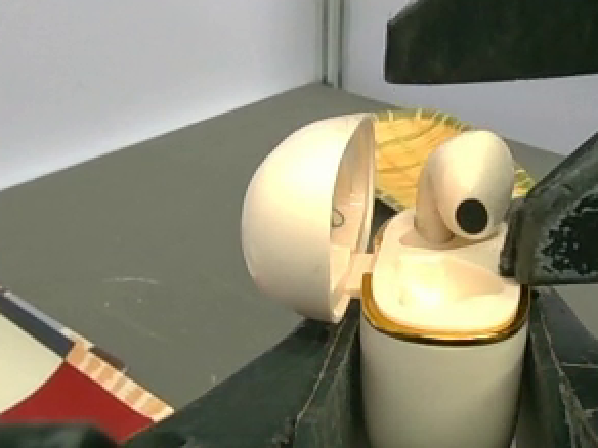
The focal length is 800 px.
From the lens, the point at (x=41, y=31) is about 29.9 inches away.
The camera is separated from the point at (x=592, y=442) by 2.9 inches.
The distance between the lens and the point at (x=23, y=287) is 24.0 inches.
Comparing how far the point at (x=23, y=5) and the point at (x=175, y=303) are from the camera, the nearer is the point at (x=175, y=303).
